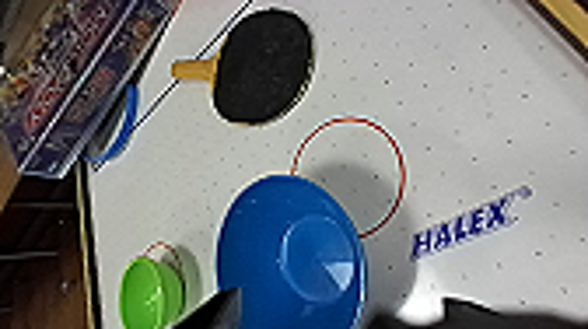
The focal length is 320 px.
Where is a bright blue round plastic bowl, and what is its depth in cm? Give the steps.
Position in the image: (292, 257)
Opposite edges: (218, 252), (362, 252)
Size in the image = 362 - 218 = 144 px
Actual size ~ 14.1 cm
Depth = focal length * actual size / size in the image = 320 * 14.1 / 144 = 31.3 cm
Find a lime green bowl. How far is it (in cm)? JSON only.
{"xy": [152, 292], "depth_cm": 46.7}
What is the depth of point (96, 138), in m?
0.686
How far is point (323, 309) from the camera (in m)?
0.301
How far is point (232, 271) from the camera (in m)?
0.319
